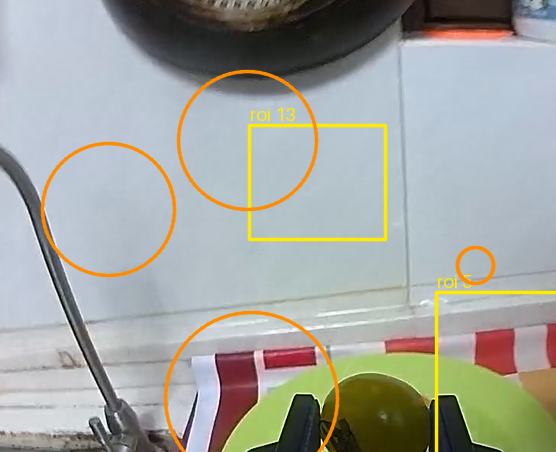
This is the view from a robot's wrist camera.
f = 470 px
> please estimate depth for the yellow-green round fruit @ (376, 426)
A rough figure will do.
From where the picture was taken, the yellow-green round fruit @ (376, 426) is about 10 cm away.
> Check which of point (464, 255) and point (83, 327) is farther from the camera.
In this photo, of point (464, 255) and point (83, 327), the more distant one is point (464, 255).
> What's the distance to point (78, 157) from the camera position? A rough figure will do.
From the viewpoint of this photo, point (78, 157) is 34 cm away.
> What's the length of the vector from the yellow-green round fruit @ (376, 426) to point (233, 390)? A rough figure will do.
The yellow-green round fruit @ (376, 426) and point (233, 390) are 28 cm apart.
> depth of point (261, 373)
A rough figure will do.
The camera sees point (261, 373) at a depth of 36 cm.
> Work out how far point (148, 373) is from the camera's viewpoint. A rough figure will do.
From the lens, point (148, 373) is about 38 cm away.
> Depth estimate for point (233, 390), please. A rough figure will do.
The range from the camera to point (233, 390) is 36 cm.
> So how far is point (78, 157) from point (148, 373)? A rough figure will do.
A straight line from point (78, 157) to point (148, 373) would be 19 cm long.
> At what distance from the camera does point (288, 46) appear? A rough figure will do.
Measured from the camera, point (288, 46) is 27 cm away.
